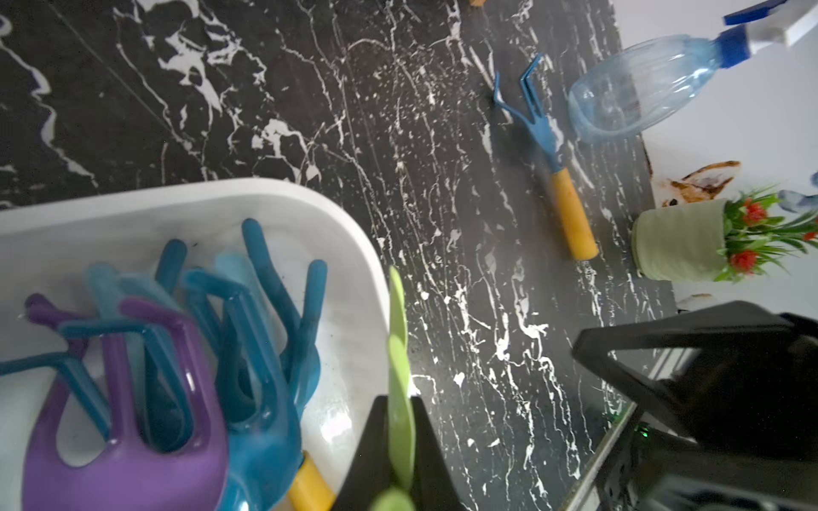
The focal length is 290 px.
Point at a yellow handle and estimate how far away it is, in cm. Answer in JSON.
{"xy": [569, 206], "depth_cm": 30.1}
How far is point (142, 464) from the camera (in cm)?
10.3
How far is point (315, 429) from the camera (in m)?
0.169
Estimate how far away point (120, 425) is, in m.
0.102
